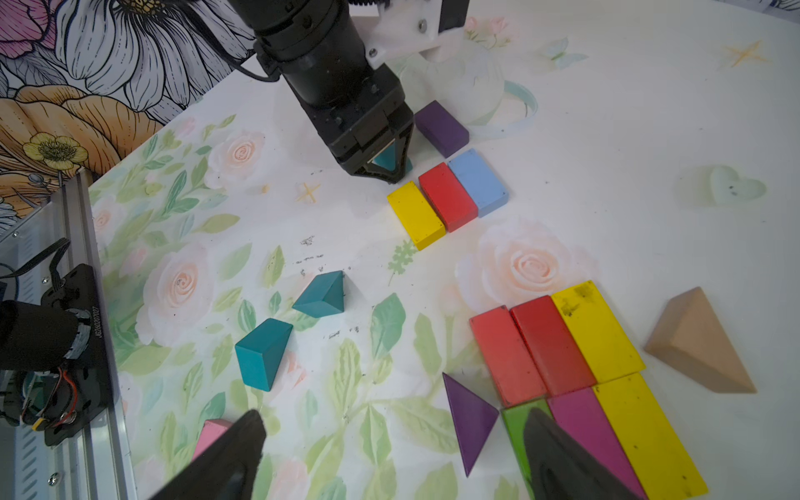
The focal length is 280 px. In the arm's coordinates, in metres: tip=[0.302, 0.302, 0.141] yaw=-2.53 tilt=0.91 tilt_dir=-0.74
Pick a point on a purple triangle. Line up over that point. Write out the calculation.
Purple triangle: at (470, 421)
Going straight down, the gripper lands at: (439, 407)
Offset right in the image ≈ 0.023 m
Offset up in the image ≈ -0.006 m
Image right, in the arm's axes = (cos(yaw), sin(yaw)) = (cos(-2.53), sin(-2.53)) = (-0.819, -0.574)
Image up, in the arm's axes = (-sin(yaw), cos(yaw)) = (0.574, -0.819)
Move = offset right × image right + offset up × image up = 0.023 × (-0.819, -0.574) + (-0.006) × (0.574, -0.819) = (-0.022, -0.008) m
New position = tip + move = (0.302, 0.302) + (-0.022, -0.008) = (0.280, 0.294) m
Distance to move = √((-0.022)² + (-0.008)²) = 0.023 m
Lined up to begin with (within 0.02 m)? 0.023 ≥ 0.02, so no
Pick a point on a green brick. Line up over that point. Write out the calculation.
Green brick: at (515, 419)
Going straight down, the gripper lands at: (439, 407)
Offset right in the image ≈ 0.050 m
Offset up in the image ≈ -0.005 m
Image right, in the arm's axes = (cos(yaw), sin(yaw)) = (cos(-2.53), sin(-2.53)) = (-0.819, -0.574)
Image up, in the arm's axes = (-sin(yaw), cos(yaw)) = (0.574, -0.819)
Move = offset right × image right + offset up × image up = 0.050 × (-0.819, -0.574) + (-0.005) × (0.574, -0.819) = (-0.044, -0.025) m
New position = tip + move = (0.302, 0.302) + (-0.044, -0.025) = (0.258, 0.277) m
Distance to move = √((-0.044)² + (-0.025)²) = 0.051 m
Lined up to begin with (within 0.02 m)? 0.051 ≥ 0.02, so no
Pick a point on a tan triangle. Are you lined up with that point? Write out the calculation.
Tan triangle: at (701, 346)
Going straight down, the gripper lands at: (439, 407)
Offset right in the image ≈ 0.156 m
Offset up in the image ≈ 0.034 m
Image right, in the arm's axes = (cos(yaw), sin(yaw)) = (cos(-2.53), sin(-2.53)) = (-0.819, -0.574)
Image up, in the arm's axes = (-sin(yaw), cos(yaw)) = (0.574, -0.819)
Move = offset right × image right + offset up × image up = 0.156 × (-0.819, -0.574) + 0.034 × (0.574, -0.819) = (-0.108, -0.117) m
New position = tip + move = (0.302, 0.302) + (-0.108, -0.117) = (0.194, 0.185) m
Distance to move = √((-0.108)² + (-0.117)²) = 0.159 m
Lined up (within 0.02 m)? 0.159 ≥ 0.02, so no
